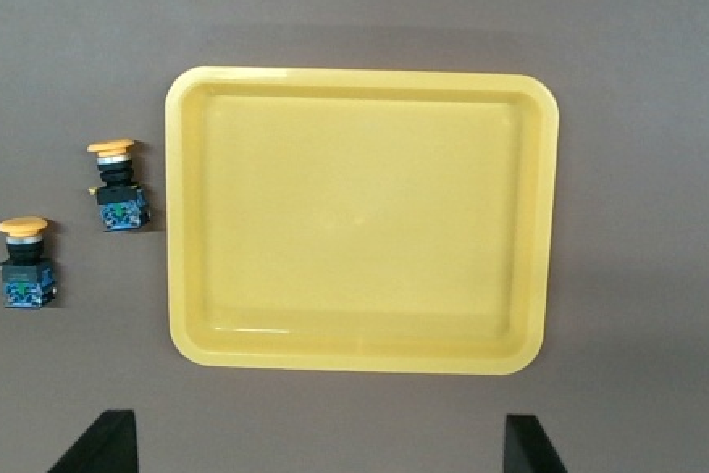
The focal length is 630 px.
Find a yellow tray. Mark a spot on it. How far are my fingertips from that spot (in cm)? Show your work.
Where the fingertips would meet: pixel (327, 430), depth ~ 16.4 cm
Yellow tray: pixel (359, 215), depth ~ 56.9 cm
Forward = object depth - fingertip depth = 56.9 - 16.4 = 40.5 cm
Right of the fingertips ~ 0.2 cm
Down from the fingertips ~ -4.8 cm
Distance = sqrt(forward**2 + right**2 + down**2) = sqrt(40.5**2 + 0.2**2 + (-4.8)**2) = 40.8 cm
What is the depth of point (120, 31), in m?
0.550
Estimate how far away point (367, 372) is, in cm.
59.0
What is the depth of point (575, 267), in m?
0.574
